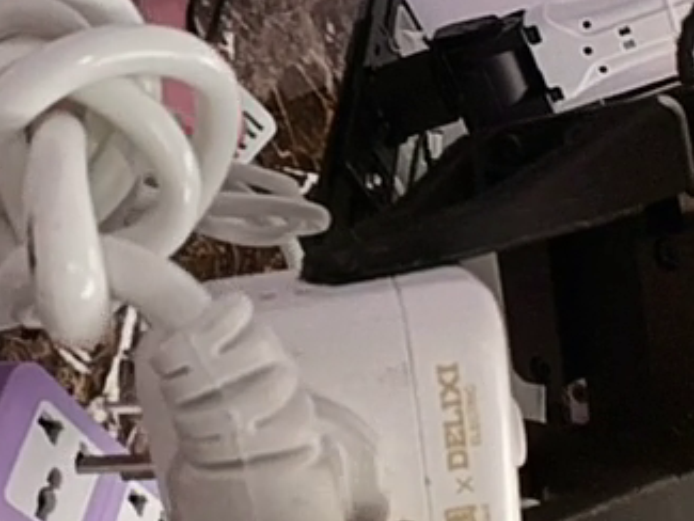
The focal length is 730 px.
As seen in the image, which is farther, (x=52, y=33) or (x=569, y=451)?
(x=569, y=451)

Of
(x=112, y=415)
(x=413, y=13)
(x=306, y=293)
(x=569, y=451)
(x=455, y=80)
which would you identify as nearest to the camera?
(x=306, y=293)

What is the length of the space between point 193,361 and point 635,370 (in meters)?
0.125

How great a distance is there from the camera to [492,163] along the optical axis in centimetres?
16.8

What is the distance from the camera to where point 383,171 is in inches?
21.76

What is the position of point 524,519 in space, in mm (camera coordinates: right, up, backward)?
(36, -53, -141)

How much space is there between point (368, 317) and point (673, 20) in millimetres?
433

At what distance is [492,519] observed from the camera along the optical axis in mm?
111

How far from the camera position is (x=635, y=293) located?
16.8 cm

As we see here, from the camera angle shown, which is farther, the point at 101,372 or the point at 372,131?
the point at 372,131

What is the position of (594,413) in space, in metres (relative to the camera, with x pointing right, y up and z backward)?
(0.064, -0.040, -0.180)

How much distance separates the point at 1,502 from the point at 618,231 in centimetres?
17.8

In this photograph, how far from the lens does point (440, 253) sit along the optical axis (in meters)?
0.127

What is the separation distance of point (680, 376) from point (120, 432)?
0.691ft

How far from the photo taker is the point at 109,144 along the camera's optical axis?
9.6 cm

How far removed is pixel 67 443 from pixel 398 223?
13.8 cm

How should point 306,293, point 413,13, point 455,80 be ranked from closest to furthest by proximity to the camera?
point 306,293 < point 455,80 < point 413,13

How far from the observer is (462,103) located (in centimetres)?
52.6

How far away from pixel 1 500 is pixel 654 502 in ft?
0.545

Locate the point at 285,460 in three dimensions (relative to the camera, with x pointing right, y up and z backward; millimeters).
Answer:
(-7, -23, -83)

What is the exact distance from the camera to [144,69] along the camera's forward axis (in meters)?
0.090

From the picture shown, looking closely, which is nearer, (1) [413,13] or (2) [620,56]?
(2) [620,56]

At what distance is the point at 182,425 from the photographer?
0.270 ft
